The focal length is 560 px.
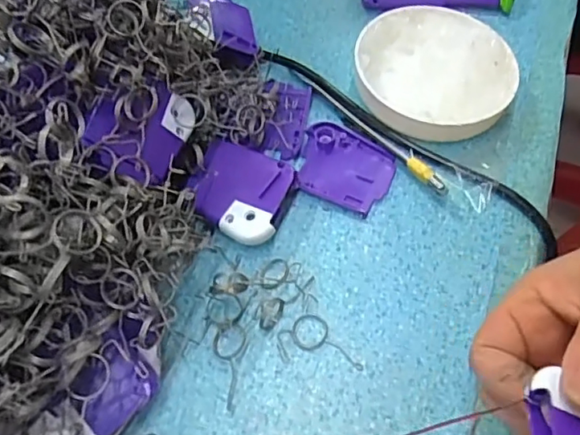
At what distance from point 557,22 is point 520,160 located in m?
0.15

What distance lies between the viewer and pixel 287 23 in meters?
0.41

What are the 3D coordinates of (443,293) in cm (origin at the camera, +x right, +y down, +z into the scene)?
(8.6, 4.2, 31.1)

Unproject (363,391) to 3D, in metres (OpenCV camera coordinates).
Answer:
(0.038, 0.086, 0.287)

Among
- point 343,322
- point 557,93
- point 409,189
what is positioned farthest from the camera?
point 557,93

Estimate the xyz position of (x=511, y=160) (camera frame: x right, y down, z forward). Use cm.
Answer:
(14.2, -3.6, 34.9)

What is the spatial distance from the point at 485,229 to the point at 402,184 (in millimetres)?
56

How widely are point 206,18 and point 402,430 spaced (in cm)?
27.0

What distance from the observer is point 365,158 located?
1.141ft

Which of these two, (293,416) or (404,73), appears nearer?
(293,416)

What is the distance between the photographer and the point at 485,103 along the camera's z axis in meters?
0.34

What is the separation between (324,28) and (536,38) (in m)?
0.16

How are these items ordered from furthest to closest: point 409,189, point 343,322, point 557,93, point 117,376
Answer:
point 557,93 → point 409,189 → point 343,322 → point 117,376

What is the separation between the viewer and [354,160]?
34.9 cm

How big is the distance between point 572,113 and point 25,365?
1316mm

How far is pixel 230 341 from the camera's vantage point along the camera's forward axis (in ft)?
0.98

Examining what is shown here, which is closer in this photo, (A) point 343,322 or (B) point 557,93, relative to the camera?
(A) point 343,322

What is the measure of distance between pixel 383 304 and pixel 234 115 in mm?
140

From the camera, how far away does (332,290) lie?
31.3cm

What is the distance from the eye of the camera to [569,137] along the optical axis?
124.9 centimetres

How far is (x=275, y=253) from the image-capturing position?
12.80 inches

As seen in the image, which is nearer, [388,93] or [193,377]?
[193,377]

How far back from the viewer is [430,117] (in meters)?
0.33
